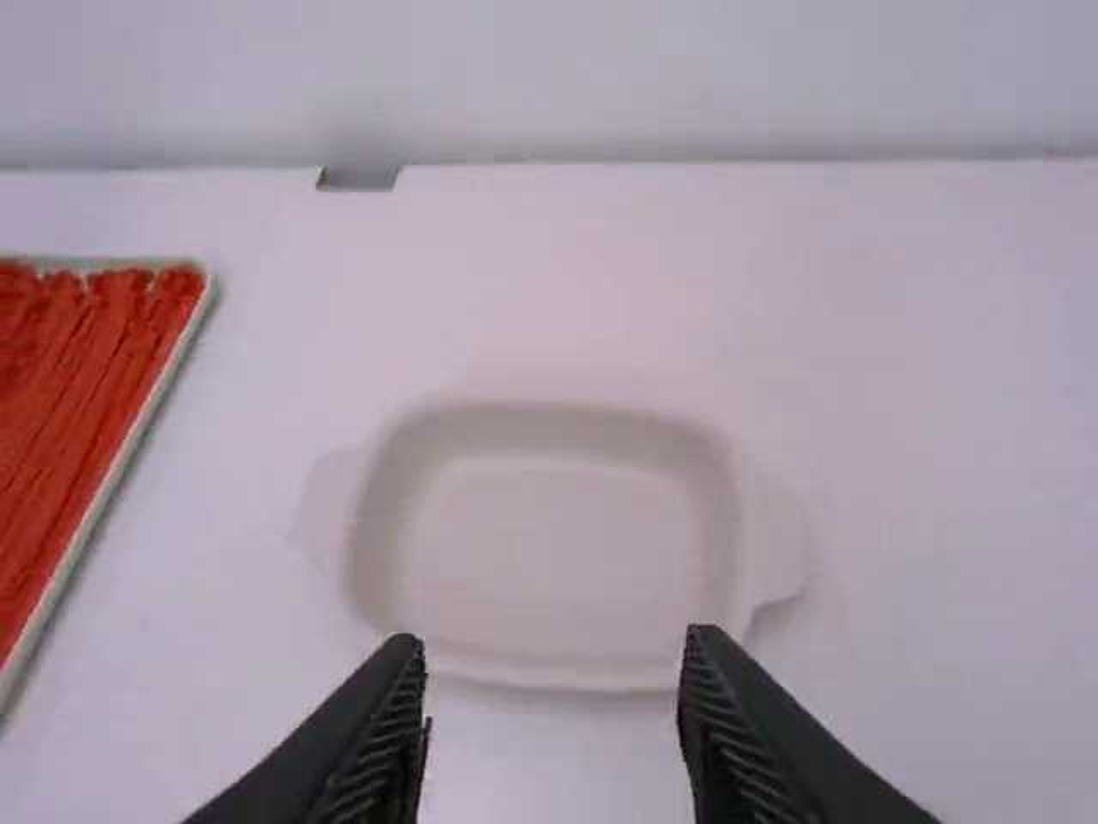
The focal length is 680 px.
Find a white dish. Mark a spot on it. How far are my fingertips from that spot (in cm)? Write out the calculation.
Where the fingertips would meet: pixel (556, 666), depth ≈ 9.5 cm
White dish: pixel (551, 541), depth ≈ 34.7 cm
Ahead = object depth - fingertip depth = 34.7 - 9.5 = 25.2 cm
Right of the fingertips ≈ -0.1 cm
Down from the fingertips ≈ 2.8 cm
Straight-line distance = sqrt(ahead^2 + right^2 + down^2) = sqrt(25.2^2 + (-0.1)^2 + 2.8^2) = 25.4 cm
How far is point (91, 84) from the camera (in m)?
0.527
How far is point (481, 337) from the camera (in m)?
0.433
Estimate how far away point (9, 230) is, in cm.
53.1
